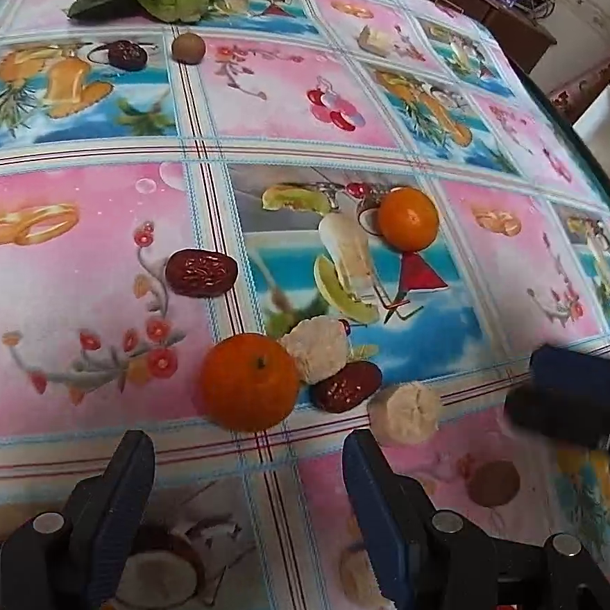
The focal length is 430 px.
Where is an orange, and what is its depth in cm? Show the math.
Pixel: (247, 375)
Endpoints: (199, 389), (298, 375)
Apparent size = √((298 − 199)² + (389 − 375)²) = 100 px
Physical size ≈ 3.3 cm
Depth = focal length × physical size ÷ apparent size = 430 × 3.3 ÷ 100 = 14.2 cm
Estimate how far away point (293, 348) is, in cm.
15.8
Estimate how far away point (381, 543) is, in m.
0.080
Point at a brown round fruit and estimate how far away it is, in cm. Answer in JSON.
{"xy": [189, 50], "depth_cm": 23.5}
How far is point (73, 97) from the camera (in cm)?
21.0
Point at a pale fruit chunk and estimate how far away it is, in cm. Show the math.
Pixel: (316, 344)
Endpoints: (303, 320), (335, 373)
Apparent size = √((335 − 303)² + (373 − 320)²) = 62 px
Physical size ≈ 2.4 cm
Depth = focal length × physical size ÷ apparent size = 430 × 2.4 ÷ 62 = 16.6 cm
